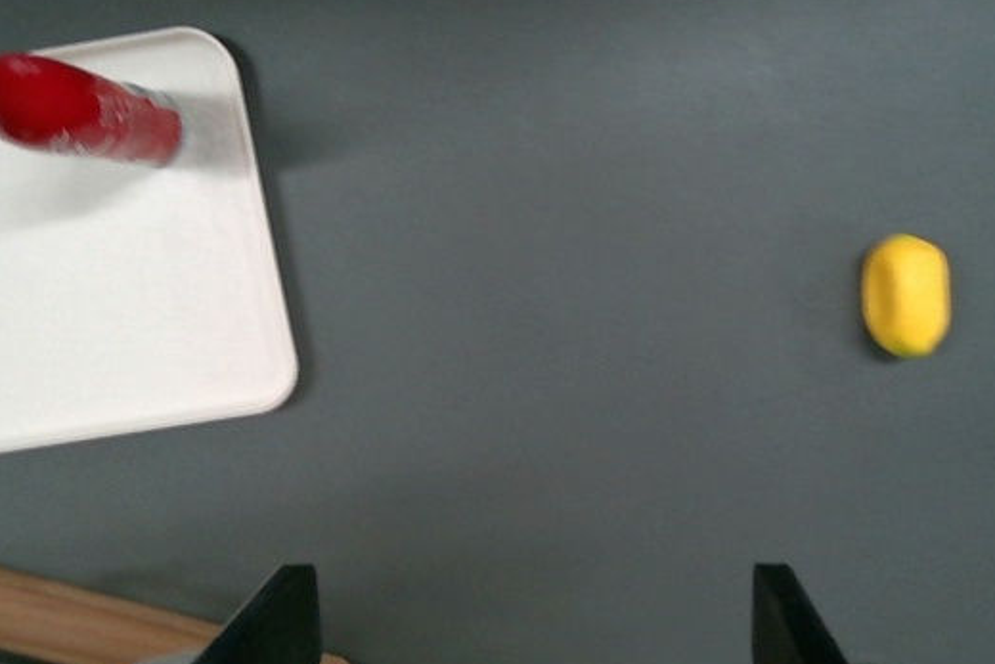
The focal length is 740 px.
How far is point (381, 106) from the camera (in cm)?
50.5
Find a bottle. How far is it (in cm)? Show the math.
Position in the image: (43, 104)
Edge pixels: (57, 152), (72, 67)
Apparent span = √((72 - 57)² + (152 - 67)²) = 86 px
Actual span ≈ 4.8 cm
Distance from the camera = focal length × actual span / apparent span = 740 × 4.8 / 86 = 41.3 cm
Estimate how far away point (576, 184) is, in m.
0.51
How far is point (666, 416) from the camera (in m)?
0.53
